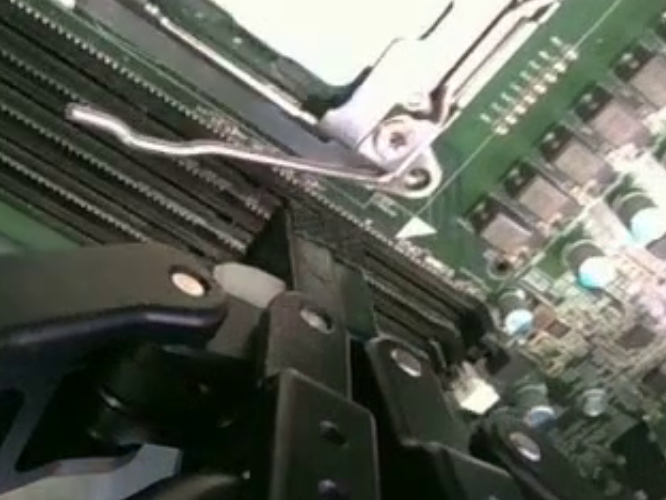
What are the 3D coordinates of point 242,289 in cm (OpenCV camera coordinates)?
(-1.5, 0.6, 13.4)

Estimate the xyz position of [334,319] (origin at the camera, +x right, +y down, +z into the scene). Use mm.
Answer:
(0, 11, 128)

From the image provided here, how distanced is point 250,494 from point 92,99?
0.106 meters

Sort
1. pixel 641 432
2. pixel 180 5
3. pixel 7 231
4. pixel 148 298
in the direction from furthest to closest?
pixel 641 432, pixel 7 231, pixel 180 5, pixel 148 298

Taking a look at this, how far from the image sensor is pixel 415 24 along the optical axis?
0.532ft

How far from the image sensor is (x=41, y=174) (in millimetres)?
173

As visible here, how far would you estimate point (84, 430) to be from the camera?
0.106 m

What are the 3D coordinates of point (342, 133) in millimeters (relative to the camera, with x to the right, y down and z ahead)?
(2, -23, 172)

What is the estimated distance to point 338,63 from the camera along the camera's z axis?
0.532 ft

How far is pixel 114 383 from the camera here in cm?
10.6

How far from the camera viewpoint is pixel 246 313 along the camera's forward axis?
126mm

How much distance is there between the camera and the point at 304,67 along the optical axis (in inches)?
6.35

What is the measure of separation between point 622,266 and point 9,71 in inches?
5.63

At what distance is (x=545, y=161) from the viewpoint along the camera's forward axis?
186 mm

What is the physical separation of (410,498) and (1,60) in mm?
114

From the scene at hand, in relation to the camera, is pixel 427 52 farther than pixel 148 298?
Yes

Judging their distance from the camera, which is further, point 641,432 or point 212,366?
point 641,432

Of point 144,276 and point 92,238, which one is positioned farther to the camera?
point 92,238

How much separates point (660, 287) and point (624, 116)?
53 millimetres

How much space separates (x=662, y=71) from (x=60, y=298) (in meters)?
0.129

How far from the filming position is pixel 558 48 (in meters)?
0.175

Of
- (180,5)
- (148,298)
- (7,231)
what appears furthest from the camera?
(7,231)
